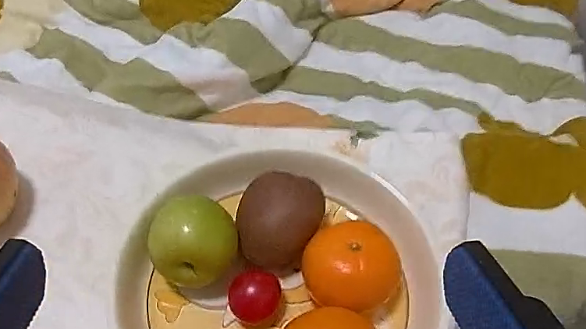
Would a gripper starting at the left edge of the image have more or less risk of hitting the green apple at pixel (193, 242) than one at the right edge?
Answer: More
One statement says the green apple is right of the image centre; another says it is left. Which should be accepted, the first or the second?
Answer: The second
